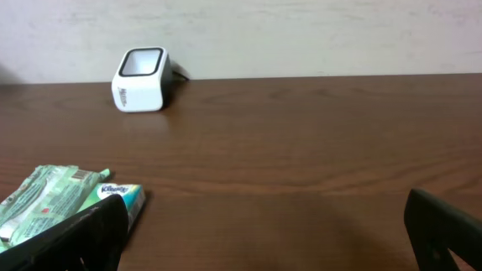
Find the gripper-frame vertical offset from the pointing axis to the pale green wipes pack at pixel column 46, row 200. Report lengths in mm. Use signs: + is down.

122

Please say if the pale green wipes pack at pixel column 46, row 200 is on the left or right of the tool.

left

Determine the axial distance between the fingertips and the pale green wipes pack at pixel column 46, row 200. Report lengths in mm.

145

